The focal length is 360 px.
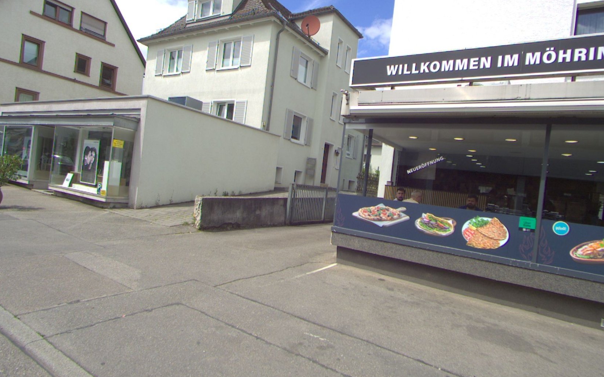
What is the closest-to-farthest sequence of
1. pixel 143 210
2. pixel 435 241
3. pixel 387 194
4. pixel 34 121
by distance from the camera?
pixel 435 241 < pixel 387 194 < pixel 143 210 < pixel 34 121

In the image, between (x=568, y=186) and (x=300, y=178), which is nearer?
(x=568, y=186)

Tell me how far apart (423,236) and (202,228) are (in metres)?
5.18

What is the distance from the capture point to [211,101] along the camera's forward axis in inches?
681

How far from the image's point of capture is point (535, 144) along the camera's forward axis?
6528mm

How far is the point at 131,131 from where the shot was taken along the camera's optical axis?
10.3 meters

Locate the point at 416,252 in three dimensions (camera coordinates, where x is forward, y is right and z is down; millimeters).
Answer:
(5834, 1863, 1007)

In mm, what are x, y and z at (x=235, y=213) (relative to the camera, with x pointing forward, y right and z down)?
(9495, -1729, 641)

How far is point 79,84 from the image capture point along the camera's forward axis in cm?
2286

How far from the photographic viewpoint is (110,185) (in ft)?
32.7

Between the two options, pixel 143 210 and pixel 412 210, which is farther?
pixel 143 210

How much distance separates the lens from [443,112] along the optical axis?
5.37 meters

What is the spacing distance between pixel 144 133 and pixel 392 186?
273 inches

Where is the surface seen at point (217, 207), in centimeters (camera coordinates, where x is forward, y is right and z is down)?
(895, -208, 45)

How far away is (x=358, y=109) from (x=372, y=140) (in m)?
0.92

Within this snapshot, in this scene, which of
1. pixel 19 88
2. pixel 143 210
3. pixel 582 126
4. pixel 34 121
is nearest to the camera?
pixel 582 126

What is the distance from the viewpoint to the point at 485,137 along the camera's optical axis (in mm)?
6516

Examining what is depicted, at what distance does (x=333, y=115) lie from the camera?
1979cm

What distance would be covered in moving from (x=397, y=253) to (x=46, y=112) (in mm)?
14069

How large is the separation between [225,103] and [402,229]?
1301 centimetres

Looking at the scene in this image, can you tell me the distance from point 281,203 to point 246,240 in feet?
9.88

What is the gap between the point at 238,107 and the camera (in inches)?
643
